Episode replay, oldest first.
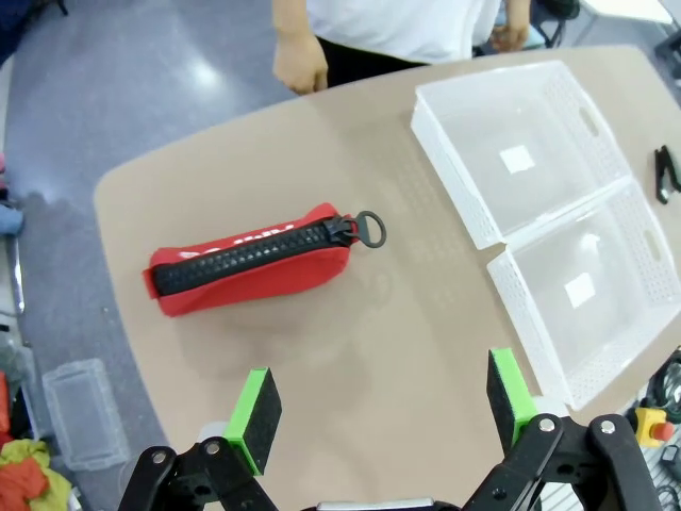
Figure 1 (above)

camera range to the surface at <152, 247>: 0.429 meters
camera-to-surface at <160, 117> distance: 1.459 meters
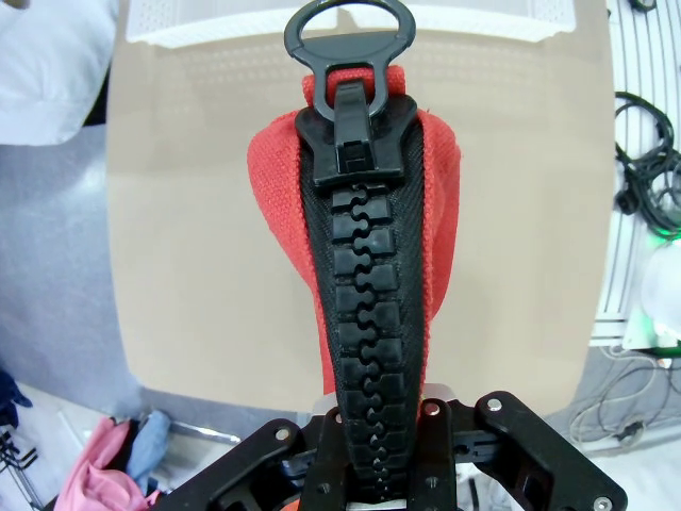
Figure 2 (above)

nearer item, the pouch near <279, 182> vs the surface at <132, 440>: the pouch near <279, 182>
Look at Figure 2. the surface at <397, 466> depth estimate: 0.083 meters
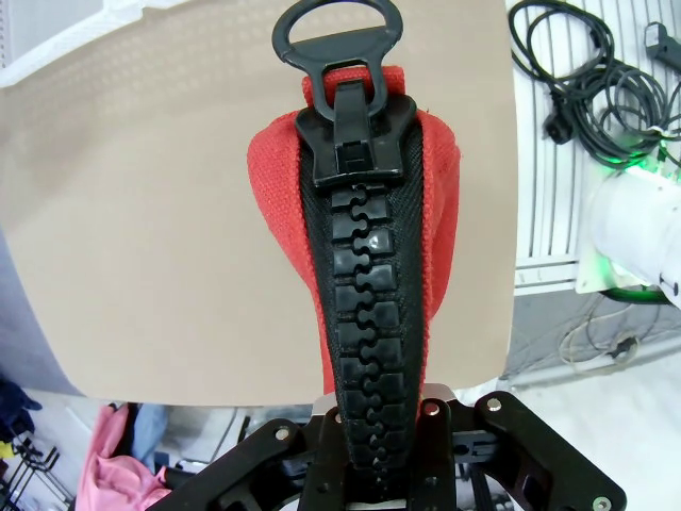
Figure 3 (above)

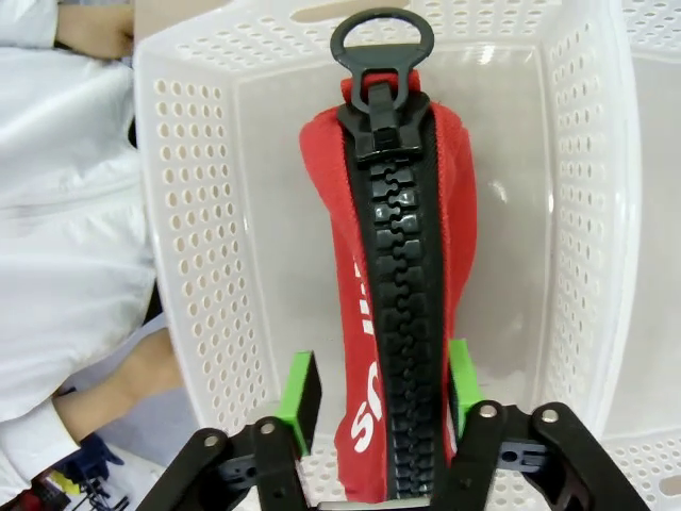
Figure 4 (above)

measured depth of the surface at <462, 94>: 0.186 meters
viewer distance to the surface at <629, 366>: 0.196 meters
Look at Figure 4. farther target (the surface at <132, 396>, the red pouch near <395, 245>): the surface at <132, 396>
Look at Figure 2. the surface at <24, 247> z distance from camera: 1.518 meters
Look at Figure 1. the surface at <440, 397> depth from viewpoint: 0.425 meters
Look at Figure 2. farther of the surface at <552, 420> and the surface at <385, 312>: the surface at <552, 420>
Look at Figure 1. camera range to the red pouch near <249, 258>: 0.335 meters
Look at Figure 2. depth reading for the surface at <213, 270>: 0.422 meters
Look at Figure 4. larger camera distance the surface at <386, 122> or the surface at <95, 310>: the surface at <95, 310>
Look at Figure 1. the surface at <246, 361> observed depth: 0.412 meters
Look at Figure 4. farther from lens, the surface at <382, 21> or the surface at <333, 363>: the surface at <333, 363>
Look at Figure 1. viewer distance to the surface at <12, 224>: 1.198 meters
